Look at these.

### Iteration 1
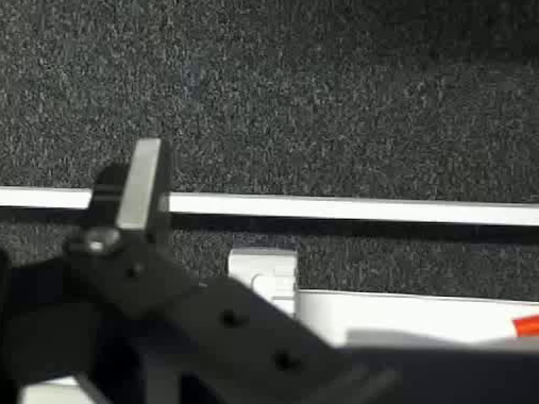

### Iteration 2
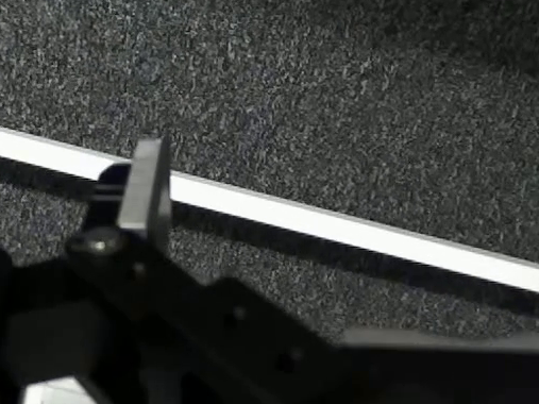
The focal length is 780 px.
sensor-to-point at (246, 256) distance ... 1.01m
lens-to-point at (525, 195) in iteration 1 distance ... 1.28m
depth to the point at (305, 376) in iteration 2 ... 0.09m
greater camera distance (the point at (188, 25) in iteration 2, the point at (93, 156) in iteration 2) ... The point at (188, 25) in iteration 2
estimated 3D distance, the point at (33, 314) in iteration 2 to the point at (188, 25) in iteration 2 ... 0.84m
